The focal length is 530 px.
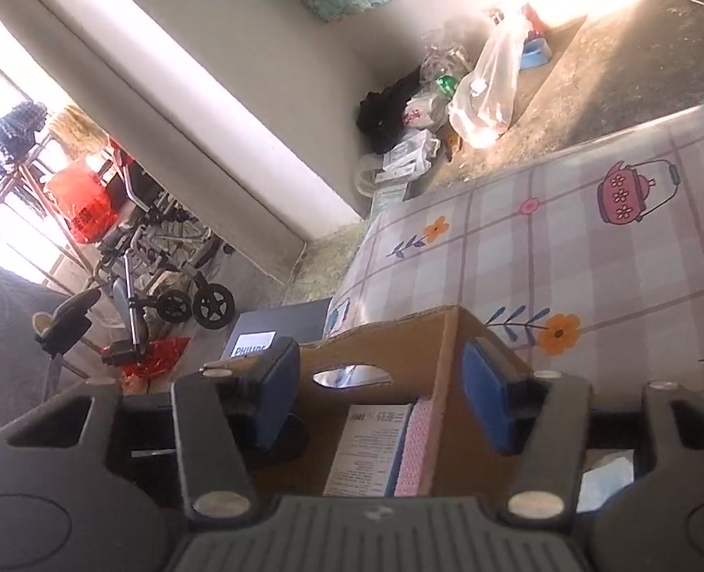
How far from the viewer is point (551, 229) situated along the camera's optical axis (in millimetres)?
465

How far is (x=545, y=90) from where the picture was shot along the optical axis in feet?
4.636

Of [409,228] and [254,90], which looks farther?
[254,90]

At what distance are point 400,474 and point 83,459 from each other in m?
0.349

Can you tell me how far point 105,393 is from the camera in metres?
0.084

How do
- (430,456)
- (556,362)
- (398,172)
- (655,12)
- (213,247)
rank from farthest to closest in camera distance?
1. (213,247)
2. (398,172)
3. (655,12)
4. (556,362)
5. (430,456)

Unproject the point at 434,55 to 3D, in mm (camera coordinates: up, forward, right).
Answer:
(770, 1658, 273)

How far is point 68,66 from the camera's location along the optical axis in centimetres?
134.7

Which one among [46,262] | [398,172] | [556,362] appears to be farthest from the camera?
[46,262]

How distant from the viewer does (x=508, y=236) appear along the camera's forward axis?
0.502m

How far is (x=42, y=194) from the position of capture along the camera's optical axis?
2.140 meters

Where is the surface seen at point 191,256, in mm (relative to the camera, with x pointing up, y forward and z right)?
(105, 2002, -621)

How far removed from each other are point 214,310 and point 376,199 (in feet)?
2.475

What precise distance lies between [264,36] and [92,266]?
1.369 m

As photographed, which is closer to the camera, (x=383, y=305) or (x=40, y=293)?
(x=383, y=305)

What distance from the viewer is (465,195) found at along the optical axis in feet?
1.950

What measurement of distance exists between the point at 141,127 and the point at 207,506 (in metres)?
1.673

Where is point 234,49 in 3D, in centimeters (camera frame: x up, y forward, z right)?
(70.0, 146.5, -36.2)

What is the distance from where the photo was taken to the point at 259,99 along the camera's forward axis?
4.930 ft

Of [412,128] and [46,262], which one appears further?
[46,262]

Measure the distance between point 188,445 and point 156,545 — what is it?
0.85 inches

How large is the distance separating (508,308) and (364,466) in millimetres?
184

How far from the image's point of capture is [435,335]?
0.349m
